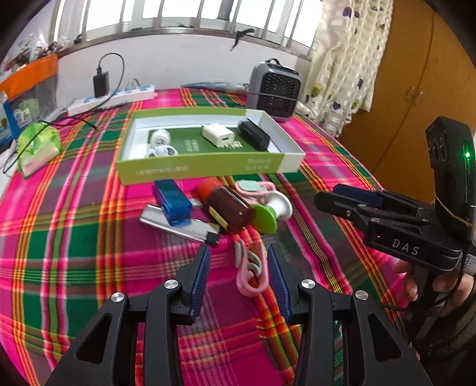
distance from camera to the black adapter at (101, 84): 29.4 cm.
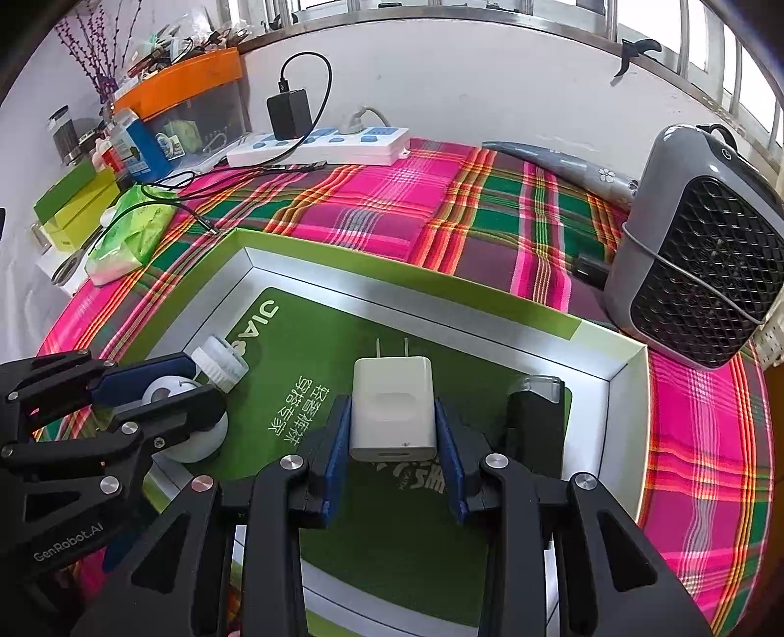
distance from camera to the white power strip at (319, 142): 29.8 cm.
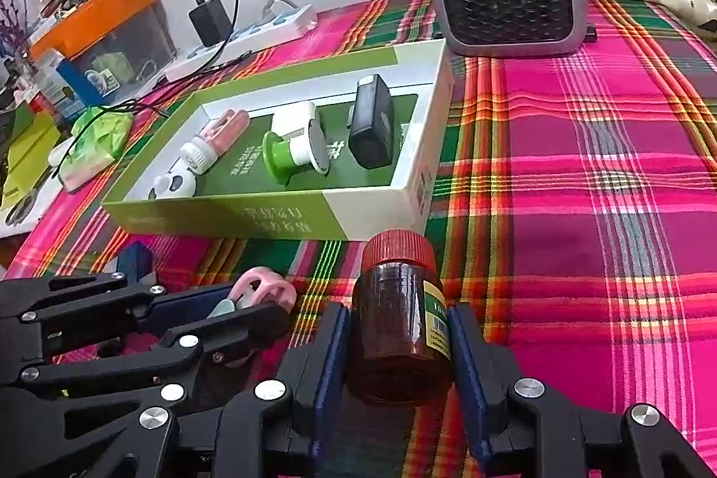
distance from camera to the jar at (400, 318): 10.6 cm.
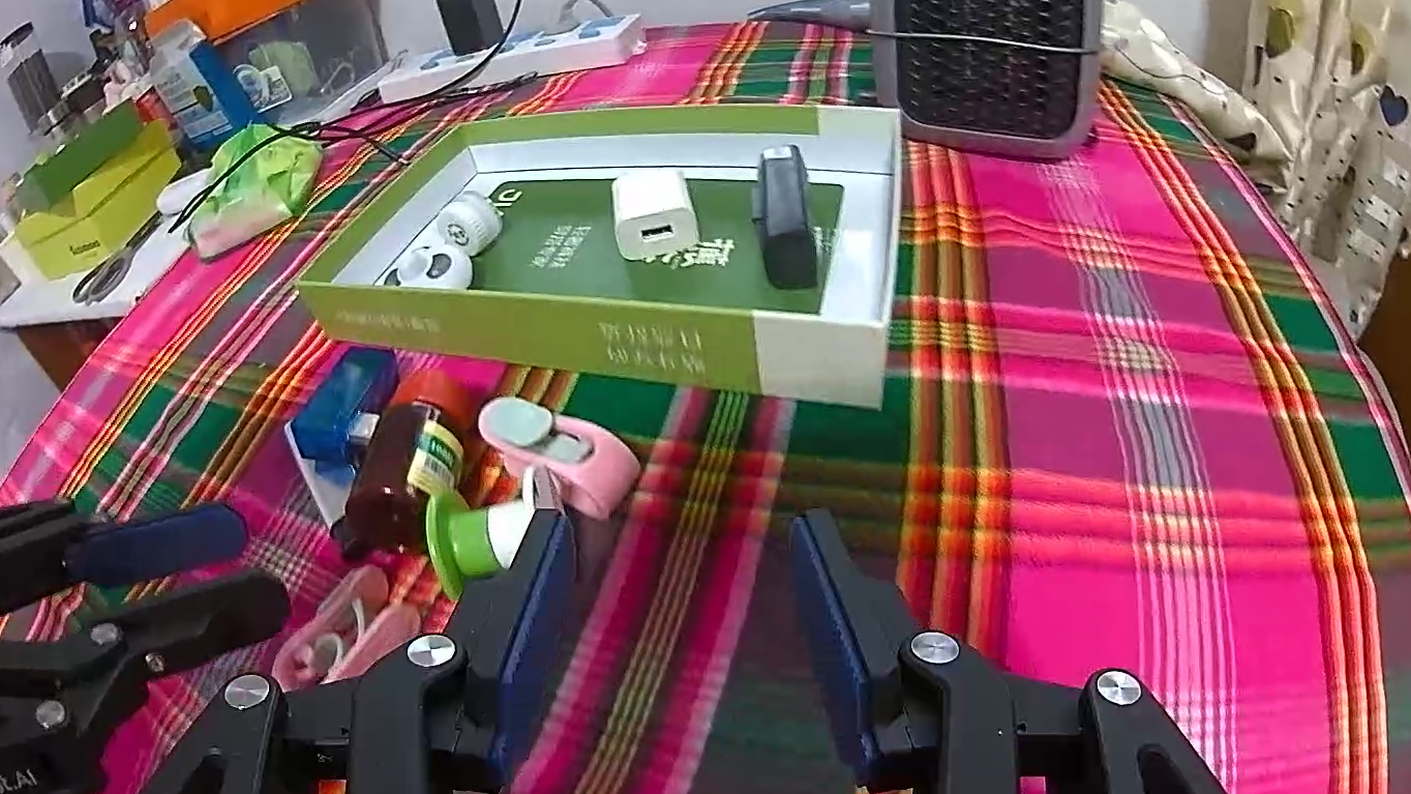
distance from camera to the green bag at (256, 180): 36.1 cm.
